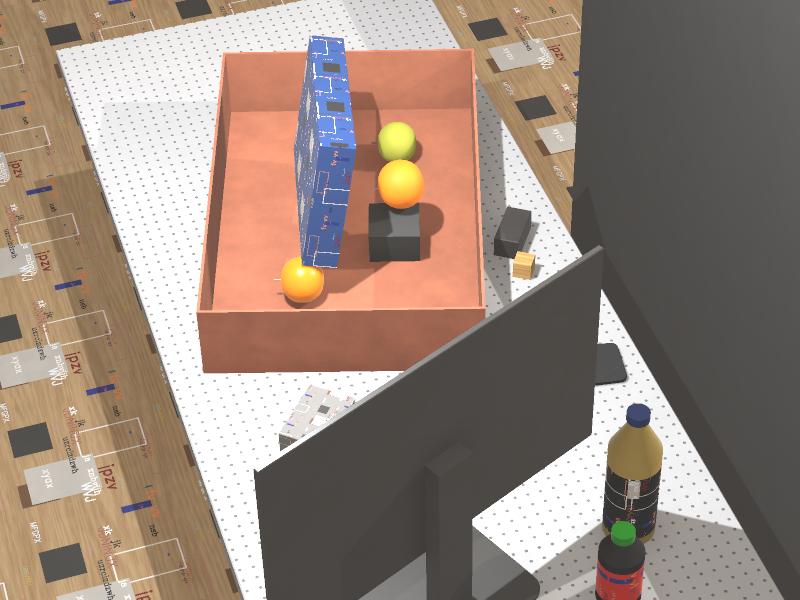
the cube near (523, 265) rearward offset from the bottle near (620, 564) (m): 0.50
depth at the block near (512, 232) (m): 3.08
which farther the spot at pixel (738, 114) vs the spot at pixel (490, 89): spot at pixel (490, 89)
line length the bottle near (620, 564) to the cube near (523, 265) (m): 0.63
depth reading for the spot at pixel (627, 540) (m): 2.53
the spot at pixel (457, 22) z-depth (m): 4.81
